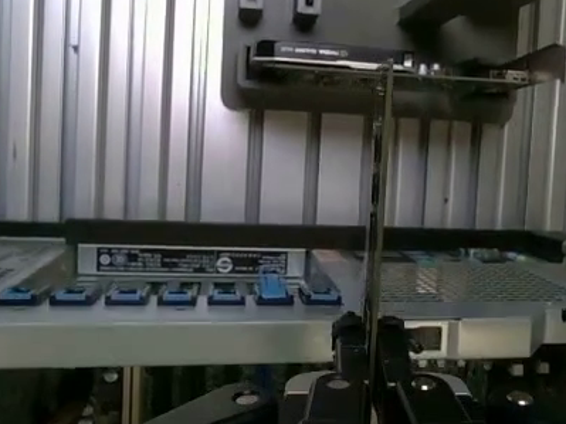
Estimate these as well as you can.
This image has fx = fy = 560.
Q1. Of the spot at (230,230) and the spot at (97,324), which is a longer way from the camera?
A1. I think the spot at (230,230).

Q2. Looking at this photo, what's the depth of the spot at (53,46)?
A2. About 0.353m.

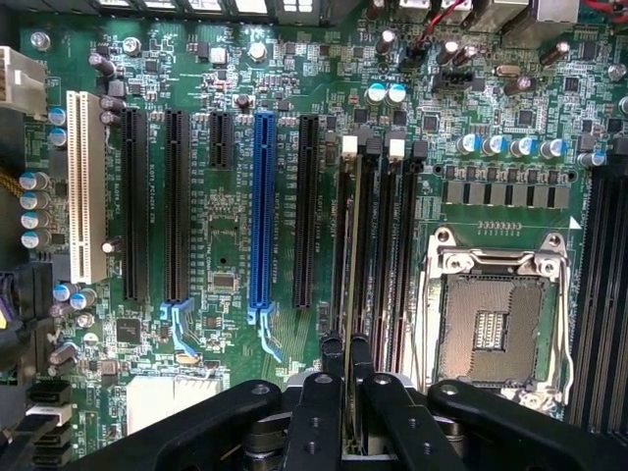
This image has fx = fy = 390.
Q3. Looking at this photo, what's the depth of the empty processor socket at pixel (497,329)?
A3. About 0.194m.

